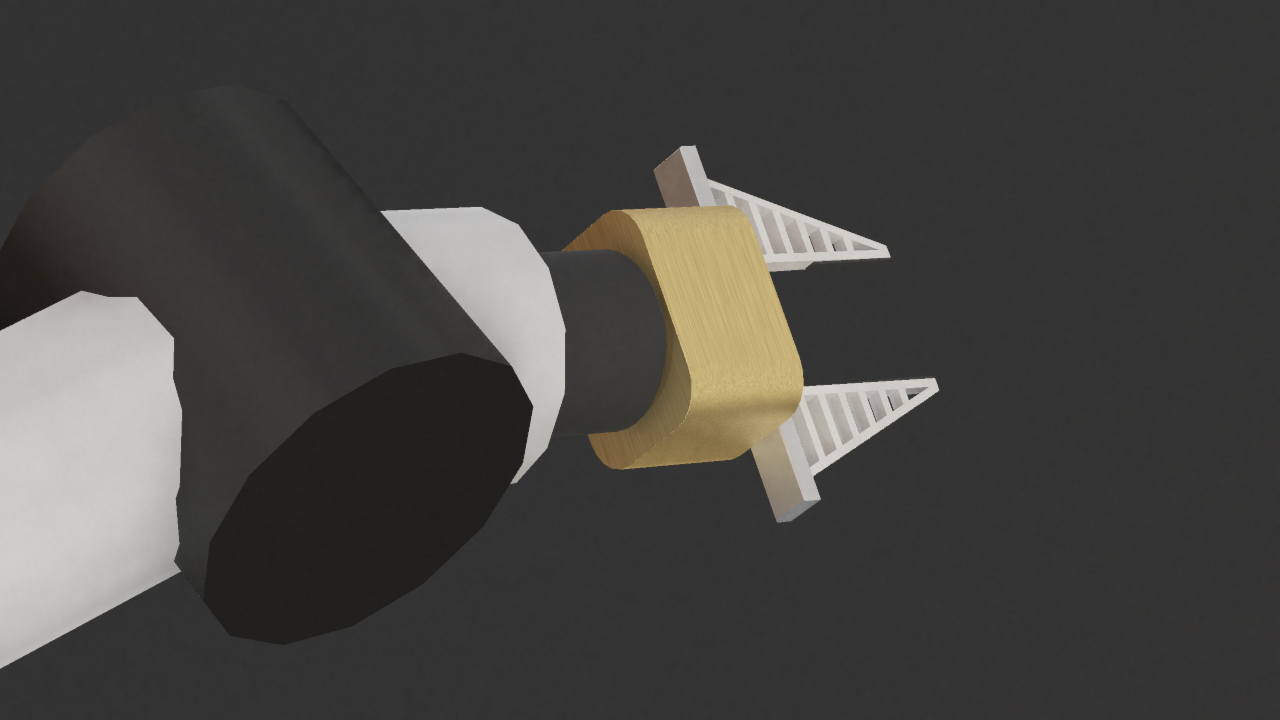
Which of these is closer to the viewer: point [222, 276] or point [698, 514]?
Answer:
The nearer one is point [222, 276].
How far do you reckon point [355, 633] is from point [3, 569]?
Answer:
Roughly 3.8 ft in a straight line.
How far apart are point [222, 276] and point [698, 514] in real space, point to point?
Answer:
About 3.9 ft, straight-line.
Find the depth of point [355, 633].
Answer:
Depth: 7.3 ft.
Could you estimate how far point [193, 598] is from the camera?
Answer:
7.4 ft or so.
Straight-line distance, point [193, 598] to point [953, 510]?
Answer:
Around 1.3 ft, point to point.
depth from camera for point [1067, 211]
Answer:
About 7.8 ft from the camera.
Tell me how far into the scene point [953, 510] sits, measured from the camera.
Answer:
Roughly 7.4 ft from the viewpoint.
